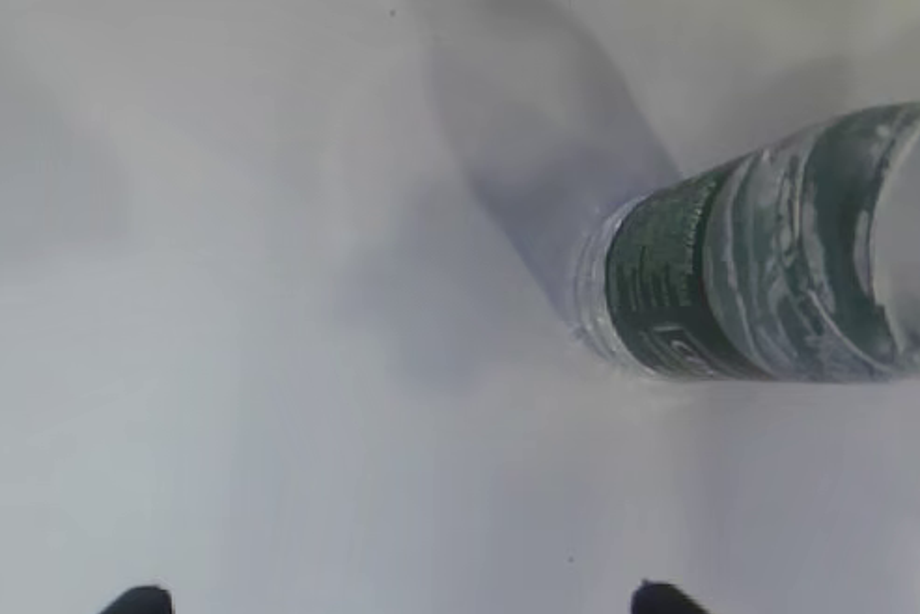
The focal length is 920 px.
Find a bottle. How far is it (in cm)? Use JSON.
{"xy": [818, 258], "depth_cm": 18.1}
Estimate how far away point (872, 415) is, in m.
0.308
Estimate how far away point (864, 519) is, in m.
0.309
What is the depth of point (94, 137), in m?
0.259
